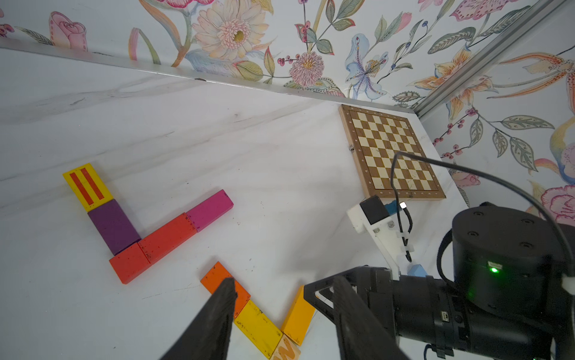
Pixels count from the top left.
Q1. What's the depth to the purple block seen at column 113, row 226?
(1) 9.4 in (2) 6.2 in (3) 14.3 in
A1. 1

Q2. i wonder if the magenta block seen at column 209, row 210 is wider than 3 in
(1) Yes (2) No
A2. 2

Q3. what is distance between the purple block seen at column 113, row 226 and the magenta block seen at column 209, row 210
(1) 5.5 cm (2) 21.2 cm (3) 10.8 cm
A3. 3

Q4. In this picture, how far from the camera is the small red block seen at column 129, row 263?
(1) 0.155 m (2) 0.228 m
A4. 2

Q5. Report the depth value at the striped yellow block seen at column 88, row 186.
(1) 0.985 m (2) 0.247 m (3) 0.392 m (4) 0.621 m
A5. 2

